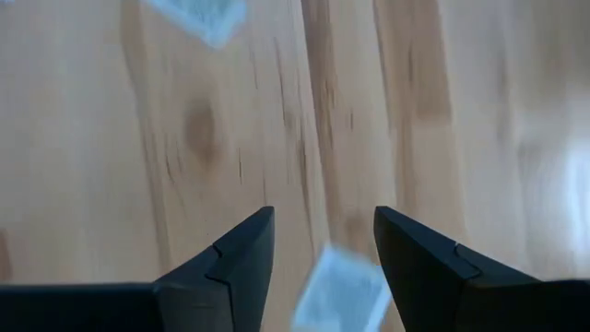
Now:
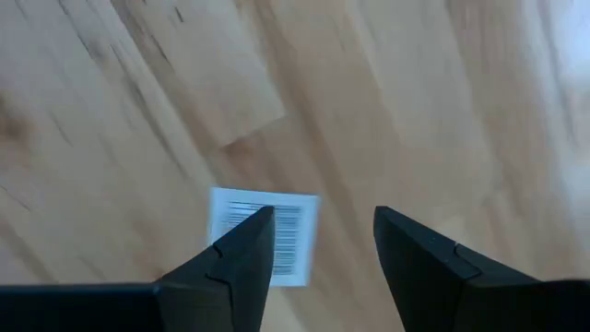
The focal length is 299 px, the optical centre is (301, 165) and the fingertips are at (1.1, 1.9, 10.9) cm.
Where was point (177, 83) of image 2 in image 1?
[331, 159]
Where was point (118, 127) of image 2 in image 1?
[279, 176]
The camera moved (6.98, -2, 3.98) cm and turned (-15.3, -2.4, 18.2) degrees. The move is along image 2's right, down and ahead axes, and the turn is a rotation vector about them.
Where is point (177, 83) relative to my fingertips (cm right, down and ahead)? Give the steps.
Match in image 1: (331, 159)
Lens distortion: small
Corrected for the turn = (331, 159) rotated by (15.3, 2.4, -18.2) degrees = (329, 66)
Shift in x = 329 − 177 = 152 px
Pixels from centre = 329 − 301 = 28 px
Depth = (focal length × move right − pixels from centre × move ahead) ÷ shift = (299 × 6.98 − 28 × 3.98) ÷ 152 = (2087.02 − 111.44) ÷ 152 = 1975.58 ÷ 152 = 13.0 cm
Right of the camera = (x − centre x) × depth ÷ focal length = (177 − 301) × 13.0 ÷ 299 = -5.4 cm
Down from the camera = (y − centre y) × depth ÷ focal length = (83 − 165) × 13.0 ÷ 299 = -3.6 cm
Offset = (right, down, depth) − fingertips = (-5.4, -3.6, 13.0) − (1.1, 1.9, 10.9) = (-6.5, -5.5, 2.1) cm
Between the fingers? no
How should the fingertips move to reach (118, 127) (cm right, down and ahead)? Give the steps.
Match in image 1: (279, 176)
Lens distortion: small
Corrected for the turn = (279, 176) rotated by (15.3, 2.4, -18.2) degrees = (283, 101)
Shift in x = 283 − 118 = 165 px
Pixels from centre = 283 − 301 = -18 px
Depth = (focal length × move right − pixels from centre × move ahead) ÷ shift = (299 × 6.98 − (-18) × 3.98) ÷ 165 = (2087.02 − (-71.64)) ÷ 165 = 2158.66 ÷ 165 = 13.1 cm
Right of the camera = (x − centre x) × depth ÷ focal length = (118 − 301) × 13.1 ÷ 299 = -8.0 cm
Down from the camera = (y − centre y) × depth ÷ focal length = (127 − 165) × 13.1 ÷ 299 = -1.7 cm
Offset = (right, down, depth) − fingertips = (-8.0, -1.7, 13.1) − (1.1, 1.9, 10.9) = (-9.1, -3.6, 2.2) cm
Between the fingers? no
